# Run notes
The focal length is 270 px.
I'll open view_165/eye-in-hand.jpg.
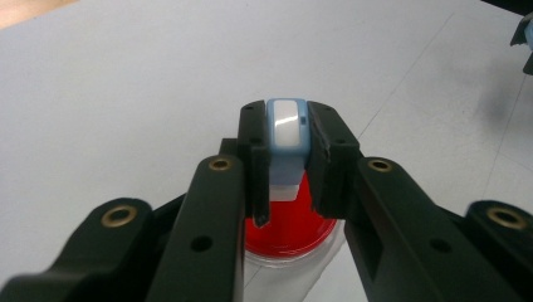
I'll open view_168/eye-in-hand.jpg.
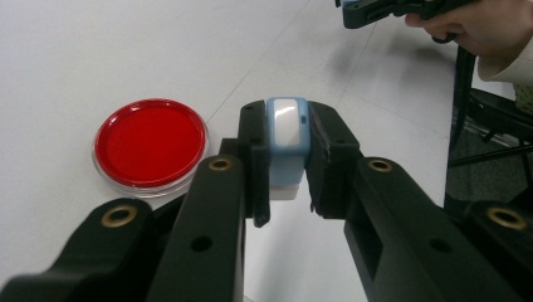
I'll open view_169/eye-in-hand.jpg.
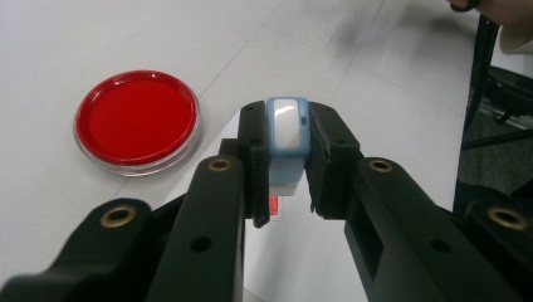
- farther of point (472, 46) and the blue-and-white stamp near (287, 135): Point (472, 46)
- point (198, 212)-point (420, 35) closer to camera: Point (198, 212)
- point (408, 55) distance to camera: 26.5 centimeters
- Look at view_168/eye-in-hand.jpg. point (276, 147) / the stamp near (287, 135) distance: 0.6 centimeters
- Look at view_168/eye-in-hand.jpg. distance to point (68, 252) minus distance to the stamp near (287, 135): -4.9 centimeters
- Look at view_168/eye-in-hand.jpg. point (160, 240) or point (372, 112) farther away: Point (372, 112)
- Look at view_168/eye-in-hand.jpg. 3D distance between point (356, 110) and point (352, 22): 7.9 centimeters
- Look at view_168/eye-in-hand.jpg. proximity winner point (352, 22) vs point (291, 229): Point (291, 229)
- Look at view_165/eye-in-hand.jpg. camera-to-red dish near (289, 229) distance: 14.8 centimeters
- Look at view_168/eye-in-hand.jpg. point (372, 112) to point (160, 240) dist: 23.9 centimeters
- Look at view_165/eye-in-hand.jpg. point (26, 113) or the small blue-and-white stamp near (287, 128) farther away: Point (26, 113)
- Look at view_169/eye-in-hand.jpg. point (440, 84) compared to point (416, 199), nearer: Point (416, 199)
